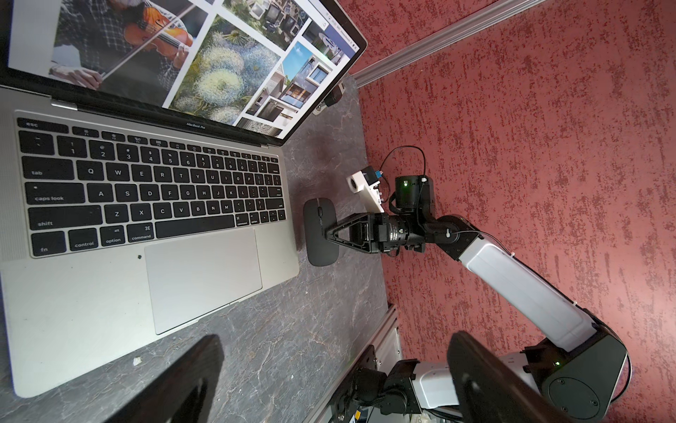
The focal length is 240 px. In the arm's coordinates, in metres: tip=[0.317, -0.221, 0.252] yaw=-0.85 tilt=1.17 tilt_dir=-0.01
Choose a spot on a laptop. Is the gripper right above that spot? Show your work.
Laptop: at (156, 99)
Spot straight below the gripper: (118, 312)
Offset right in the image ≈ -0.017 m (measured parallel to the ground, though from here the point appears right of the landing spot)
Offset up in the image ≈ 0.193 m
Image right, in the arm's axes = (cos(yaw), sin(yaw)) = (cos(-0.85), sin(-0.85)) = (0.660, -0.751)
Image up, in the arm's axes = (-sin(yaw), cos(yaw)) = (0.751, 0.660)
Move = offset right × image right + offset up × image up = -0.017 × (0.660, -0.751) + 0.193 × (0.751, 0.660) = (0.134, 0.140) m
New position = tip + move = (0.317, -0.221) + (0.134, 0.140) = (0.451, -0.081) m
Length of the move = √(0.134² + 0.140²) = 0.194 m
Lined up (within 0.02 m)? 0.194 ≥ 0.02, so no
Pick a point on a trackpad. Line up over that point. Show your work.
Trackpad: at (202, 270)
Spot straight below the gripper: (118, 312)
Offset right in the image ≈ 0.071 m
Offset up in the image ≈ 0.037 m
Image right, in the arm's axes = (cos(yaw), sin(yaw)) = (cos(-0.85), sin(-0.85)) = (0.660, -0.751)
Image up, in the arm's axes = (-sin(yaw), cos(yaw)) = (0.751, 0.660)
Move = offset right × image right + offset up × image up = 0.071 × (0.660, -0.751) + 0.037 × (0.751, 0.660) = (0.075, -0.029) m
New position = tip + move = (0.317, -0.221) + (0.075, -0.029) = (0.392, -0.250) m
Length of the move = √(0.075² + (-0.029)²) = 0.080 m
Lined up already (within 0.02 m)? 0.080 ≥ 0.02, so no
